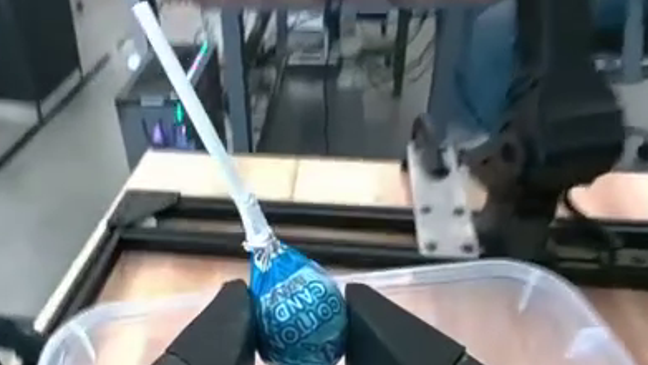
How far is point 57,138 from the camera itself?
255.1 centimetres

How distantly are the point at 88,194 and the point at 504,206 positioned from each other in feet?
6.69

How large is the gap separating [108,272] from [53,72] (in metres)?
2.76

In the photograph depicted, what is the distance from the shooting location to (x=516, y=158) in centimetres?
43.0

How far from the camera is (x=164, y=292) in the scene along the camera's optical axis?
0.46 meters

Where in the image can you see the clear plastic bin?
[554,299]

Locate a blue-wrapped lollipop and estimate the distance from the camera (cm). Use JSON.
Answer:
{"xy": [297, 317], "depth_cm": 9.5}

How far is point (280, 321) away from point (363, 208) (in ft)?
1.46

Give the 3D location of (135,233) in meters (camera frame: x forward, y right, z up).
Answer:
(0.505, -0.185, -0.049)

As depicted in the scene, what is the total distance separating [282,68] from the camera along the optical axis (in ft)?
8.64

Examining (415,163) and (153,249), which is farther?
(415,163)

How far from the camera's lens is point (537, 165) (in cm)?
41.2

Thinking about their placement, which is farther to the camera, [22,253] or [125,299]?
[22,253]

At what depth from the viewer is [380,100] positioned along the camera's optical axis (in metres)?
2.47

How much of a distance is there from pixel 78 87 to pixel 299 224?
2983mm

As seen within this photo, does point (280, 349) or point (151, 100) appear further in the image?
point (151, 100)

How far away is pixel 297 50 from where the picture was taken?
2676 millimetres

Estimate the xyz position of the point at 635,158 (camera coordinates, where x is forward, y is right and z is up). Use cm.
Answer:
(231.5, 123.6, 9.0)

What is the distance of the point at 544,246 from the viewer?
472 millimetres
